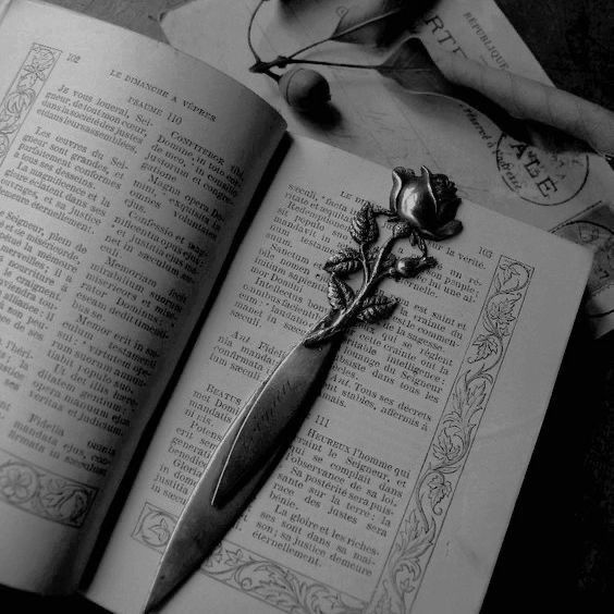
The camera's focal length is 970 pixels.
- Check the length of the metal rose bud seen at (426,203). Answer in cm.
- ~2.5 cm.
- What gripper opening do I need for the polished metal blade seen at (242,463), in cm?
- ~1.4 cm.
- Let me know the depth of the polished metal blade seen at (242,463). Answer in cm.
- ~25.1 cm.
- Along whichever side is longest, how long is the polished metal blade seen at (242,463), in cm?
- ~8.5 cm.
